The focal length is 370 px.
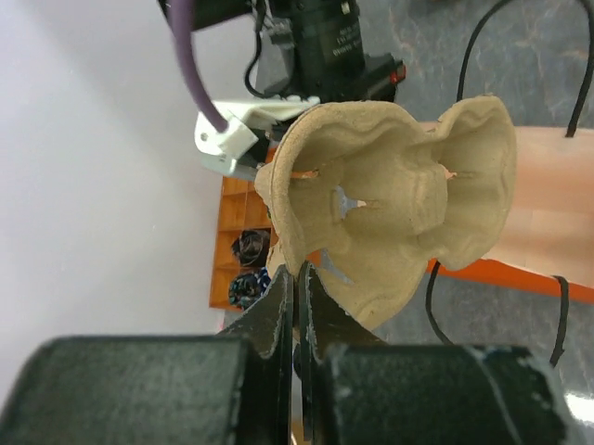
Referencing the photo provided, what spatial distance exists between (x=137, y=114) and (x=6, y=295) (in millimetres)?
384

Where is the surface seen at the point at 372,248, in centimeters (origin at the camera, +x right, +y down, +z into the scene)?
(3.8, 1.4, 19.8)

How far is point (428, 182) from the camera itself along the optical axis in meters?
0.182

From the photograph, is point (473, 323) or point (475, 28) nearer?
point (473, 323)

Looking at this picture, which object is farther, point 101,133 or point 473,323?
point 101,133

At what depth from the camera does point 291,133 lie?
126 mm

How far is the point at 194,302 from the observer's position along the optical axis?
79.8cm

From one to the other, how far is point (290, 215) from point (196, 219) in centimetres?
71.4

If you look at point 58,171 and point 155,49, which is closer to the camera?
point 58,171

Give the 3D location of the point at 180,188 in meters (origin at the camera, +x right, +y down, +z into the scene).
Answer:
(-0.262, -0.076, 0.780)

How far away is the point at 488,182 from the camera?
195mm

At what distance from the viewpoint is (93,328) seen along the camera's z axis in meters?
0.639

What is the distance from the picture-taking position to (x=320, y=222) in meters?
0.183

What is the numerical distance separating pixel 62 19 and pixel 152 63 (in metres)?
0.161

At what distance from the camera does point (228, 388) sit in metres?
0.032

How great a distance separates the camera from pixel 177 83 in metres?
0.775

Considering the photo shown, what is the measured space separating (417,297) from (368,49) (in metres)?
0.491

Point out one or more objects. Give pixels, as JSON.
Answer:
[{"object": "bag", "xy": [548, 218]}]
